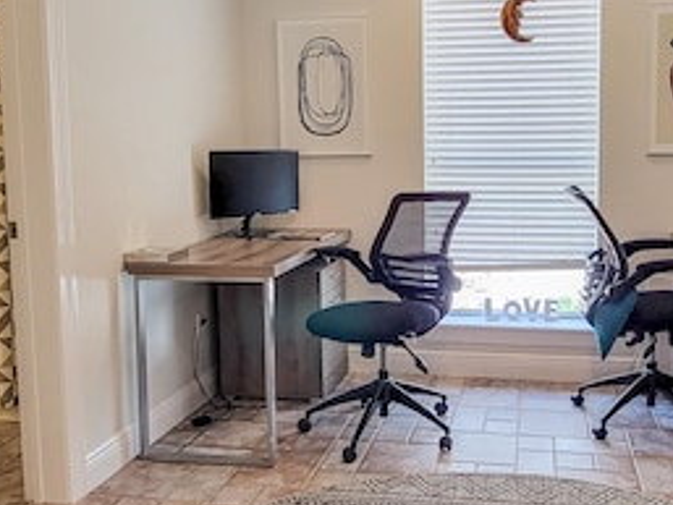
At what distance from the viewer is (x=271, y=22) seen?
210 inches

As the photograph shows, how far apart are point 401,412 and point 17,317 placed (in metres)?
1.85

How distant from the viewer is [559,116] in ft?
16.7

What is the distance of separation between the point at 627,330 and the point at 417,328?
897mm

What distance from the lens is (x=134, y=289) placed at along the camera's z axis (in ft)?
13.1

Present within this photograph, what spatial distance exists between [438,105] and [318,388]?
161cm

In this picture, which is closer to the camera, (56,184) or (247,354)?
(56,184)

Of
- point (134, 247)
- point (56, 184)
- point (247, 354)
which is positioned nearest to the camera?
point (56, 184)

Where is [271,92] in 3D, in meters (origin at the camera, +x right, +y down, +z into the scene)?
(-0.33, -0.83, 5.37)

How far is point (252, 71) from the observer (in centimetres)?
540

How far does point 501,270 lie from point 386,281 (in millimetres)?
1019

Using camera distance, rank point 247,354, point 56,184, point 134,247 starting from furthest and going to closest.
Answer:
1. point 247,354
2. point 134,247
3. point 56,184

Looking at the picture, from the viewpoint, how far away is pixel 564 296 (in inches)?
202

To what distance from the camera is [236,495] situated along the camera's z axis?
138 inches

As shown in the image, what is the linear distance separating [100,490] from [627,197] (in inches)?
115

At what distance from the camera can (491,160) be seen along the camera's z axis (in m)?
5.18

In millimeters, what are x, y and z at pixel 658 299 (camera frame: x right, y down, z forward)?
(1389, 202, 4117)

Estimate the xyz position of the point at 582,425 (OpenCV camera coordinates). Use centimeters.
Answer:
(110, 77, 424)

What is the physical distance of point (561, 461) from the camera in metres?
3.75

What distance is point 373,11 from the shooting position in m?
5.20

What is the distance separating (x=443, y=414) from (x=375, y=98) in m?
1.78

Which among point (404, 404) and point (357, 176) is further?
point (357, 176)

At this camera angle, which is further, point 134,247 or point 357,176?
point 357,176
